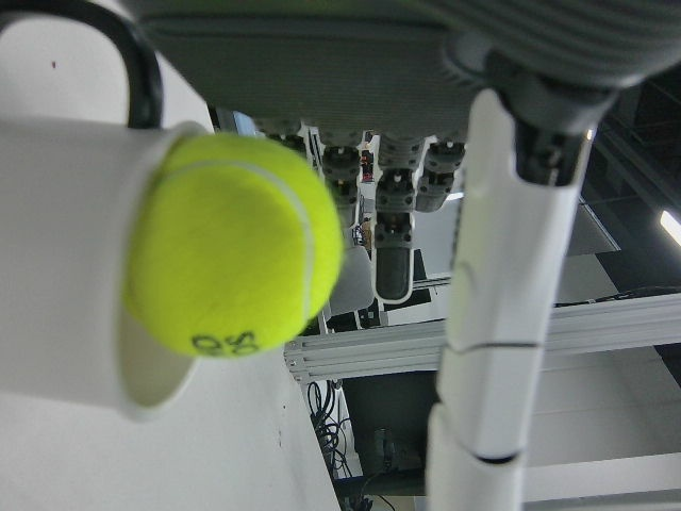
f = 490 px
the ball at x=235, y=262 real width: 5.7 centimeters
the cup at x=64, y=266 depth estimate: 12.3 centimeters
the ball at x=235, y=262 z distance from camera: 12.4 centimeters
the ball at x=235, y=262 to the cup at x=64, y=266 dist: 4.3 centimeters
